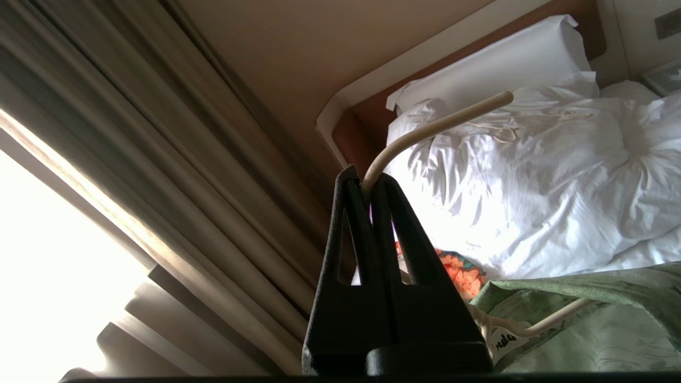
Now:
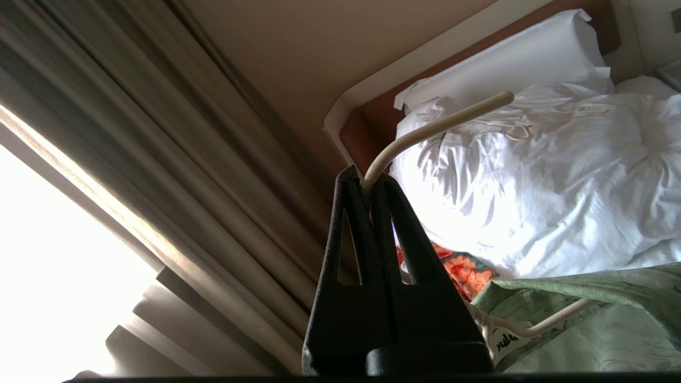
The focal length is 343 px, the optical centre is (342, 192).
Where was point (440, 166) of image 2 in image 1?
[430, 167]
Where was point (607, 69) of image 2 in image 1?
[593, 73]
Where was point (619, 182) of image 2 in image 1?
[601, 184]
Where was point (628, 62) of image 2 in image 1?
[613, 67]
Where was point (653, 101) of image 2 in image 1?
[635, 106]
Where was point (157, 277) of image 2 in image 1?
[149, 275]
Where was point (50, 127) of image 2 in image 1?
[41, 124]
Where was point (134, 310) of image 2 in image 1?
[126, 308]
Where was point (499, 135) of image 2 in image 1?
[487, 137]
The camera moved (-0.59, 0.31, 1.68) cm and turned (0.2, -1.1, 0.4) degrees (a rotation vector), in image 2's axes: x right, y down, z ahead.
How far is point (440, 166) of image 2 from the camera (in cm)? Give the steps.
Same point in image 1: (430, 167)
Lens distortion: small
Without the rotation = (430, 167) rotated by (-0.2, 1.1, -0.4) degrees = (437, 167)
Disparity in x = 437 - 440 = -3 px, too small to triangulate
Depth by eye ≈ 104.6 cm
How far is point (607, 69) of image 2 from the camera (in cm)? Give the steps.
Same point in image 1: (593, 73)
Lens distortion: small
Without the rotation = (593, 73) rotated by (-0.2, 1.1, -0.4) degrees = (602, 71)
Disparity in x = 602 - 607 = -5 px, too small to triangulate
Depth by eye ≈ 124.5 cm
